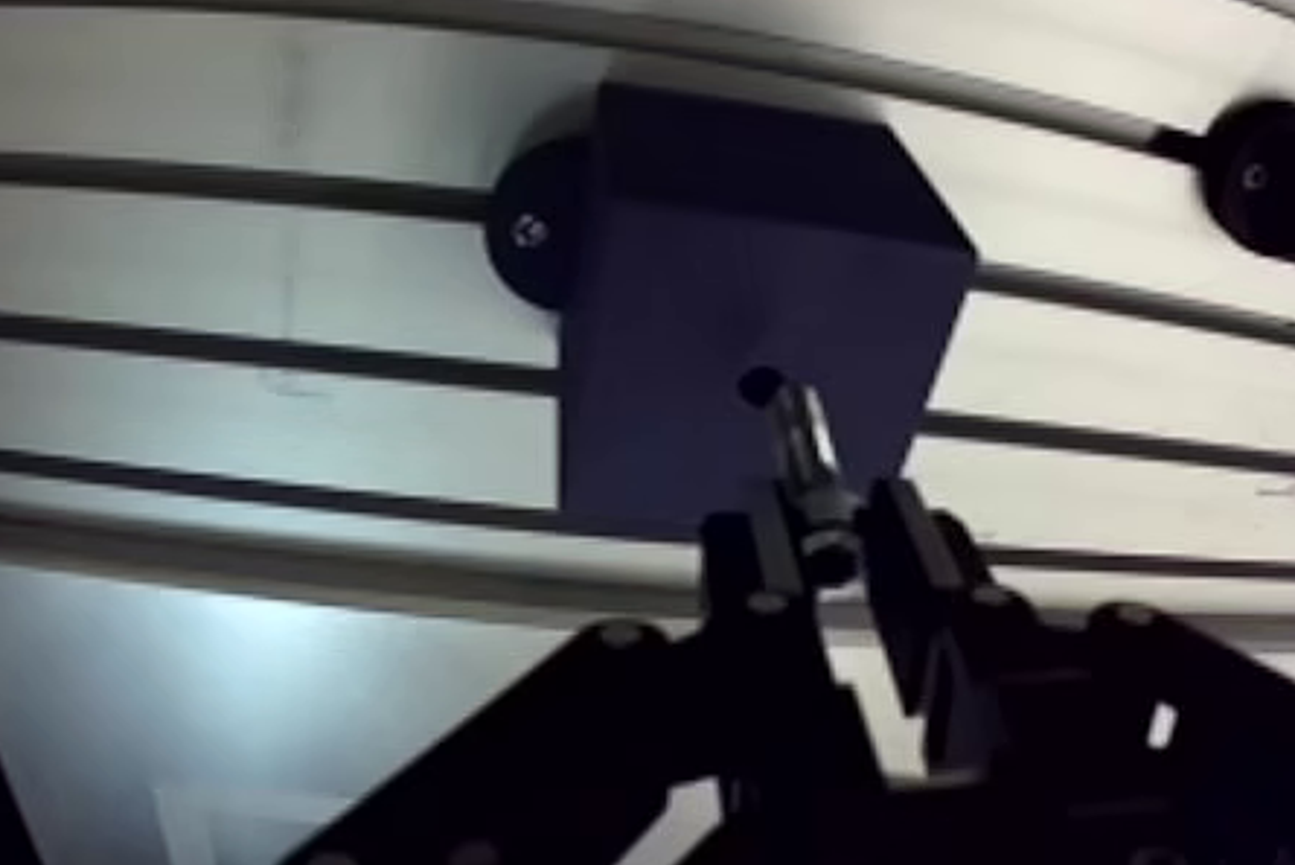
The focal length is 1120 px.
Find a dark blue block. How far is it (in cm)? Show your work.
Position in the image: (778, 254)
Edges: (572, 298), (940, 355)
Size in pixels = √((940 − 572)² + (355 − 298)²) = 372 px
Actual size ≈ 7.6 cm
Depth = focal length × actual size ÷ size in pixels = 1120 × 7.6 ÷ 372 = 22.9 cm
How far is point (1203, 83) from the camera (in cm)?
26.4
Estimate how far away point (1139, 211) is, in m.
0.287
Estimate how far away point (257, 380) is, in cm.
30.1
